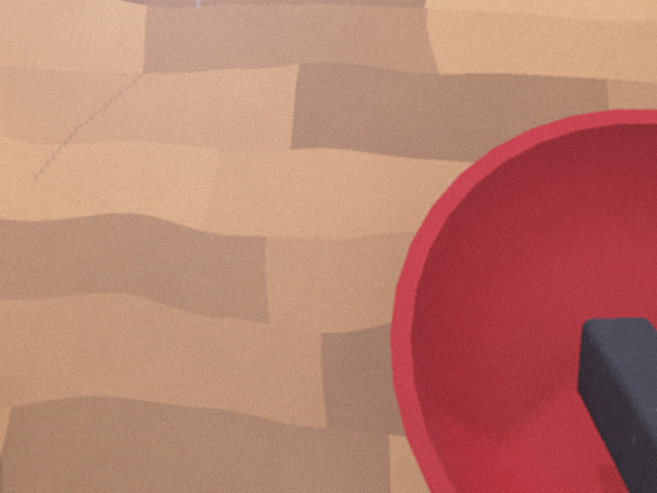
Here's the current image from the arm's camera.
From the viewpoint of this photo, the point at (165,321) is 148 mm away.
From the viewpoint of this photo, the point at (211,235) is 156 mm away.
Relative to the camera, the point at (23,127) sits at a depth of 165 mm.
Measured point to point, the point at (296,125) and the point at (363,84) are 16 mm apart.
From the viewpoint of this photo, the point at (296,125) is 168 mm away.
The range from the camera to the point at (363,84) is 173 mm.
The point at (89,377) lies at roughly 142 mm from the camera.
